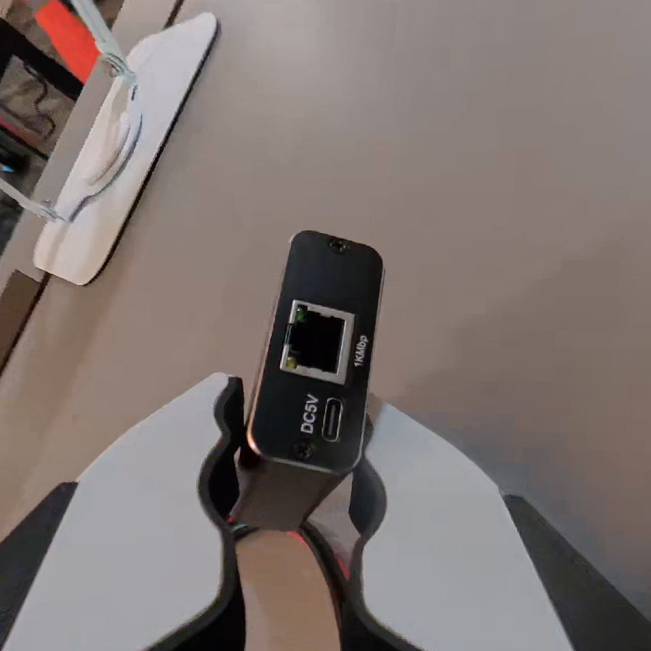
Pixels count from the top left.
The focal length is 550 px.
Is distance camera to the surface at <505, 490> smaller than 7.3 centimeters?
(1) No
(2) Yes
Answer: 1
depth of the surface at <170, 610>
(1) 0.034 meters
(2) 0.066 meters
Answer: 2
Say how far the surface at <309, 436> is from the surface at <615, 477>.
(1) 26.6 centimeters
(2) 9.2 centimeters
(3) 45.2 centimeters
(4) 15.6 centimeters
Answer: 2
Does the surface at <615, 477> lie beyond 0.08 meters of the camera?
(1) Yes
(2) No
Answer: 1
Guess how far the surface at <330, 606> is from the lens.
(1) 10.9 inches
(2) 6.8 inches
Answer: 2
